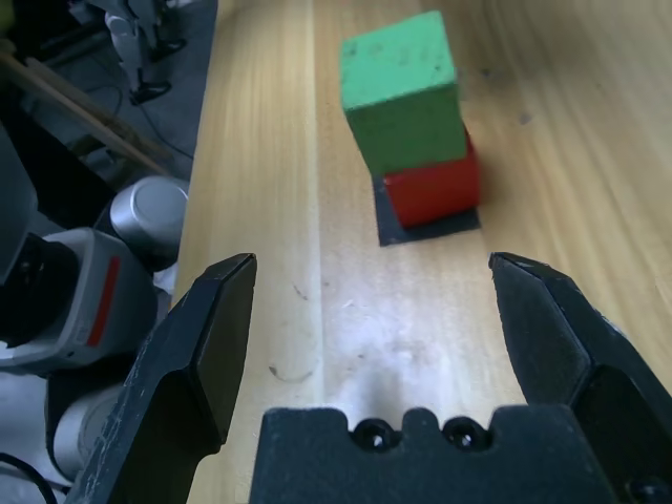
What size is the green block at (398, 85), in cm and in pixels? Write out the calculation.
True size ≈ 5.5 cm
Endpoints: (386, 28), (416, 166)
Size in the image = √((416 - 386)² + (166 - 28)²) = 141 px
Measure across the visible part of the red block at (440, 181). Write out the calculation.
True size ≈ 3.9 cm
Endpoints: (392, 201), (478, 167)
Size in the image = √((478 - 392)² + (201 - 167)²) = 92 px
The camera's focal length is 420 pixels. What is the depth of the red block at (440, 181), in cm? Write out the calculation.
Depth = focal length · true size / size in the image = 420 · 3.9 / 92 = 17.8 cm
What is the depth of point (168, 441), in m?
0.076
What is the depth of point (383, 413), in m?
0.171
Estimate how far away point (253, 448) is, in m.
0.180
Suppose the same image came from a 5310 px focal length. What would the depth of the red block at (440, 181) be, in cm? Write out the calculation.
Depth = focal length · true size / size in the image = 5310 · 3.9 / 92 = 225.1 cm
